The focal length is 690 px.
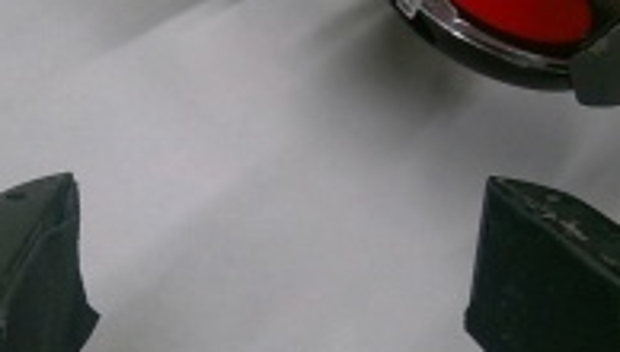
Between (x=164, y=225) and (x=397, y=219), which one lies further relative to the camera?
(x=397, y=219)

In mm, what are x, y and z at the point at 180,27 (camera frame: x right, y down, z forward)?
(-33, -38, 176)

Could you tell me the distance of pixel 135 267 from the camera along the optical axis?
0.140m

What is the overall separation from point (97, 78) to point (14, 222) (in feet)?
0.302

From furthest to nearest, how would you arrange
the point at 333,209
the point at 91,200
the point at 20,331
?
the point at 333,209, the point at 91,200, the point at 20,331

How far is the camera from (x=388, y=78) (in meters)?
0.193

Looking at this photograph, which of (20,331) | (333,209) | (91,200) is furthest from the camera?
(333,209)

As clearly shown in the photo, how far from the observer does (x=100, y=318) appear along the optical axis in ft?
0.431

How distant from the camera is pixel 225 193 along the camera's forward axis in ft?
0.513

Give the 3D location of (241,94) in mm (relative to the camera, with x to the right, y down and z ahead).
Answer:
(-17, -20, 172)

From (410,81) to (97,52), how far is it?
84 millimetres

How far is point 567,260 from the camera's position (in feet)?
0.237

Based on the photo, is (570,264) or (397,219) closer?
(570,264)

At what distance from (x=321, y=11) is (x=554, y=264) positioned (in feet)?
0.445

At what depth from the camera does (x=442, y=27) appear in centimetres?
14.9

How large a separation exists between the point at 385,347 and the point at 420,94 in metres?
0.073

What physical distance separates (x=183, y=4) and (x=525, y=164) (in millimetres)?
100

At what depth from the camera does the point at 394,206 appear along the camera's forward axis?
17.2 centimetres

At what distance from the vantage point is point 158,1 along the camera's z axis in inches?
6.98

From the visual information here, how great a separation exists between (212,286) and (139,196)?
0.025 meters

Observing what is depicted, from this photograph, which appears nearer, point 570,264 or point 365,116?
point 570,264

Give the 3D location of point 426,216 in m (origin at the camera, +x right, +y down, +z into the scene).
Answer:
(0.027, 0.010, 0.174)

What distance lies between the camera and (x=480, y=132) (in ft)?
0.642
